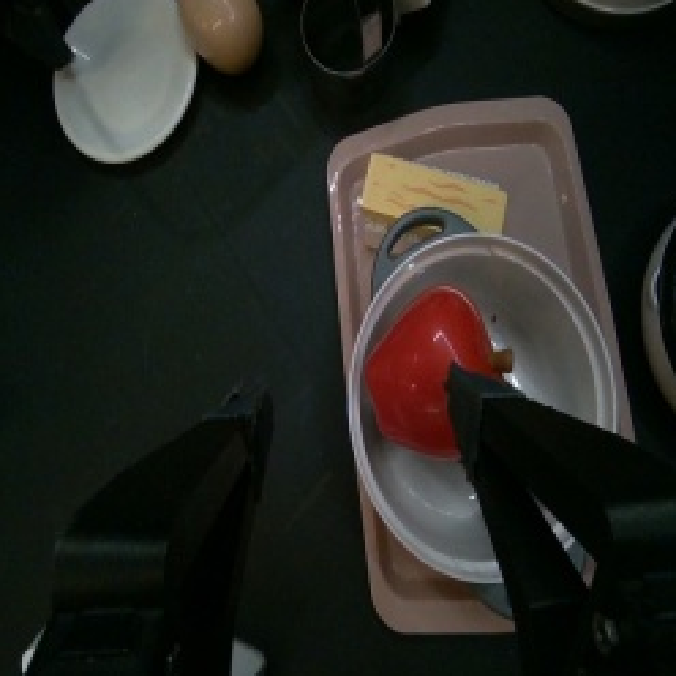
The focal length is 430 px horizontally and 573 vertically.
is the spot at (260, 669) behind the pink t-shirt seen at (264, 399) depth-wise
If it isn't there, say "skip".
skip
Point to a white bowl, then give the depth in cm. If it isn't there, say "skip".
(549, 350), 21.5 centimeters
At which pixel can you see a pink tray, and how far away, in cm? If it isn't there, say "skip".
(538, 192), 26.4 centimeters
Locate any dish and estimate the distance from the camera (cm). If it isn't there, say "skip".
(126, 77), 31.2 centimeters
